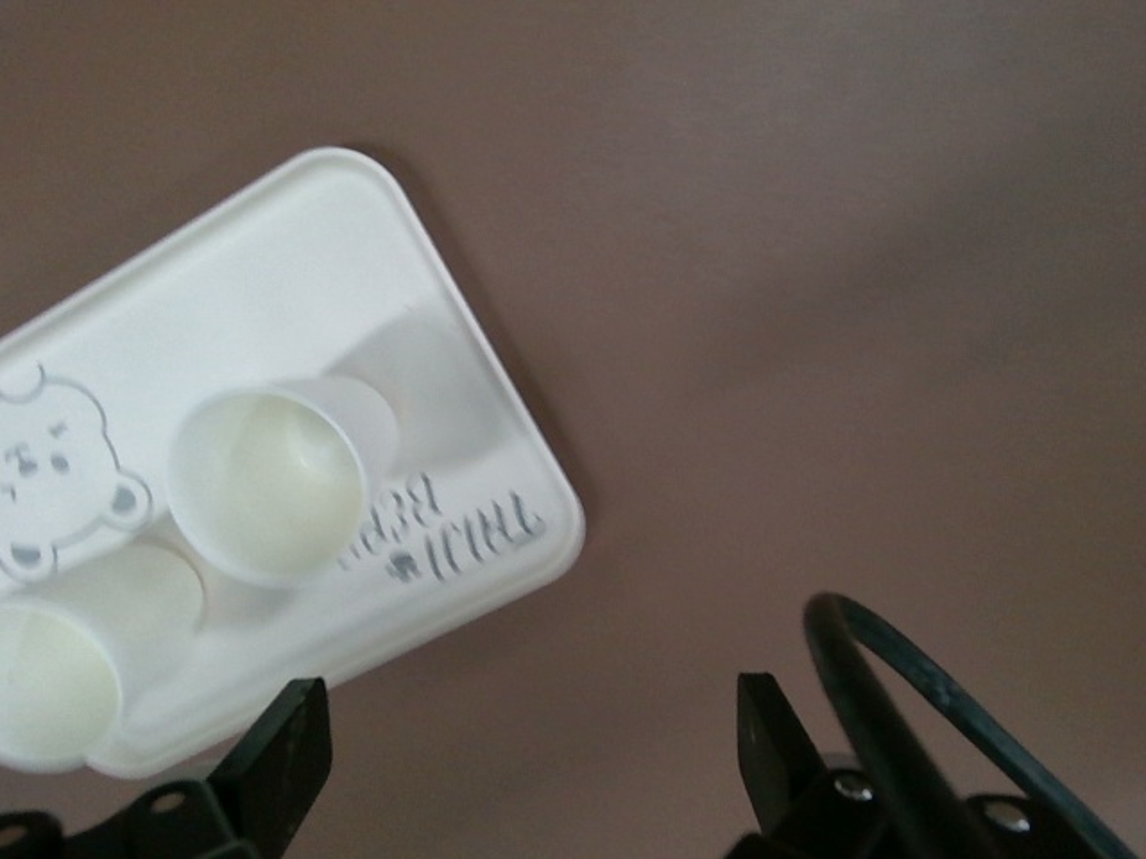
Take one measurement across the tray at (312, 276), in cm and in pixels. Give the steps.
Actual size ≈ 22.8 cm
Edges: (140, 255), (354, 674)
Apparent size = √((354 - 140)² + (674 - 255)²) = 470 px
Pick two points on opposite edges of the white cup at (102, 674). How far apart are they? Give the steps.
Actual size ≈ 8.2 cm
Edges: (102, 557), (102, 739)
Apparent size = 739 - 557 = 182 px
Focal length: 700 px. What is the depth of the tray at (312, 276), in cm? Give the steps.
Distance = focal length · actual size / apparent size = 700 · 22.8 / 470 = 34.0 cm
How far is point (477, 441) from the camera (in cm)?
33.0
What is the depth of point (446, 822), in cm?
39.2
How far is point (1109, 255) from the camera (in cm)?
30.2
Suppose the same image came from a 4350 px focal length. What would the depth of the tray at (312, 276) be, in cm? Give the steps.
Distance = focal length · actual size / apparent size = 4350 · 22.8 / 470 = 211.0 cm
